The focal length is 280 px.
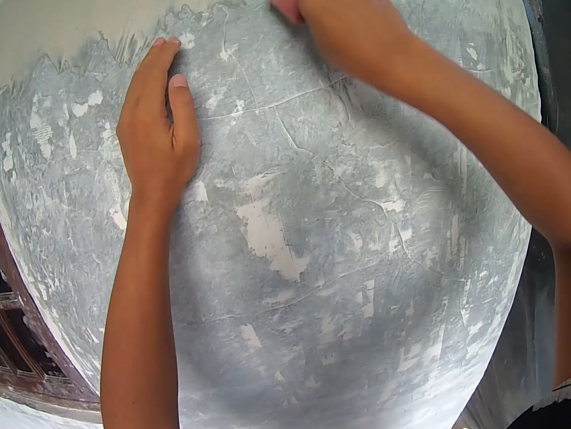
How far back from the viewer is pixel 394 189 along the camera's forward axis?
318mm

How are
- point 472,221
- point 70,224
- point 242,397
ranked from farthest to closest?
point 242,397 > point 472,221 > point 70,224

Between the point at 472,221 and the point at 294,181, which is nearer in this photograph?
the point at 294,181

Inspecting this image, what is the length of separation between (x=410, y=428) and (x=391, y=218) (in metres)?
0.67

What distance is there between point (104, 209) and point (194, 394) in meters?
0.33

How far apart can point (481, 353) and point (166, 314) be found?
0.68m

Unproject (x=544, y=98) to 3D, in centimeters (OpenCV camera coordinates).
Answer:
(45.3, -21.1, 29.6)

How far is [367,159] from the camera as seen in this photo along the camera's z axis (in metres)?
0.30

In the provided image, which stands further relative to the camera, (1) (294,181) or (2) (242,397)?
(2) (242,397)

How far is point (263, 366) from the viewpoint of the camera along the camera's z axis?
1.235 ft

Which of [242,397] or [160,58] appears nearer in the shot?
[160,58]

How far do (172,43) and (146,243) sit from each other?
183 mm

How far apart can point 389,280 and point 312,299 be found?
0.360 ft

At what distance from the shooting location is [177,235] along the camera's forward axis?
0.30 m

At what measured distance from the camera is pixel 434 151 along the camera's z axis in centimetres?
30.9

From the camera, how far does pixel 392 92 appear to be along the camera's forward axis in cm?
17.9

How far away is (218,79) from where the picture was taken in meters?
0.25

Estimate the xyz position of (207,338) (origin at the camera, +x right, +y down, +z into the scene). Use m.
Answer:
(-0.109, 0.169, 0.346)

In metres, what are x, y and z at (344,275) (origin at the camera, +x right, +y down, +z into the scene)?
(0.075, 0.078, 0.345)

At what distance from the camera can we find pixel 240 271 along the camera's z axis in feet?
1.06

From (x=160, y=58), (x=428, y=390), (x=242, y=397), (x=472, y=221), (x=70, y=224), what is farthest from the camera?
(x=428, y=390)

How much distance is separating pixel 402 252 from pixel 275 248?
0.17 metres

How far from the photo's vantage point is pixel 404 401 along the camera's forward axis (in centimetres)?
48.0
